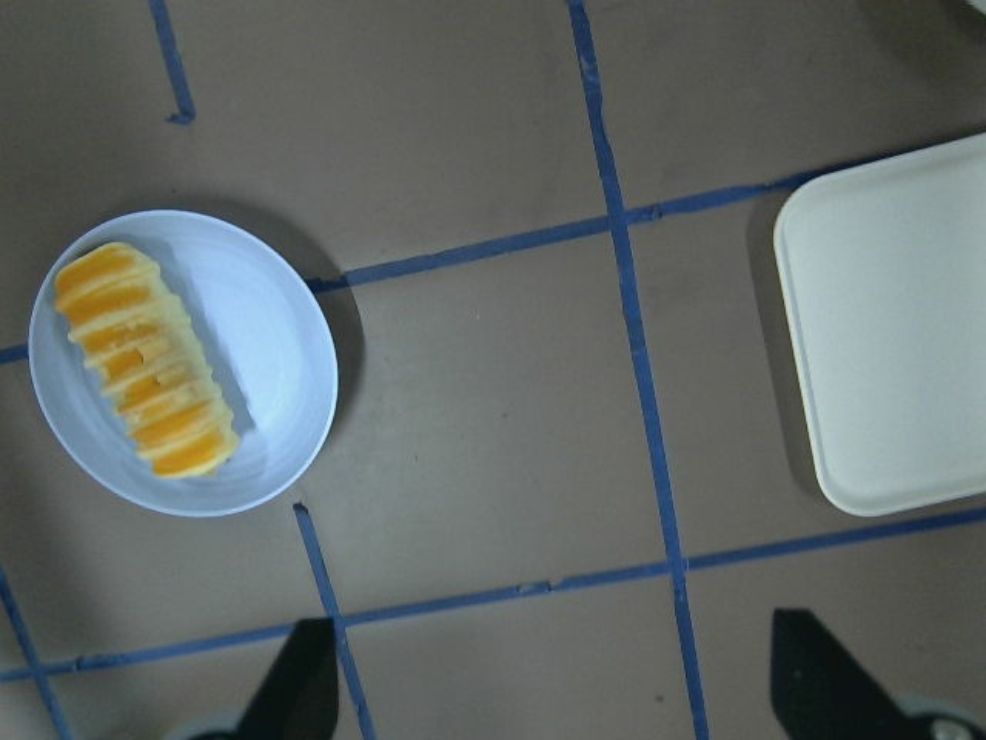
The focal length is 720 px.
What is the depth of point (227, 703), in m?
0.538
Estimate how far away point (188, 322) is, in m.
0.462
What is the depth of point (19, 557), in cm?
52.0
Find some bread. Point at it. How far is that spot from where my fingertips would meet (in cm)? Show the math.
Where the fingertips would meet: pixel (548, 628), depth ≈ 16.0 cm
Bread: pixel (131, 324), depth ≈ 43.2 cm
Forward = object depth - fingertip depth = 43.2 - 16.0 = 27.2 cm
Right of the fingertips ≈ -23.2 cm
Down from the fingertips ≈ -8.5 cm
Distance = √(forward² + right² + down²) = √(27.2² + (-23.2)² + (-8.5)²) = 36.7 cm
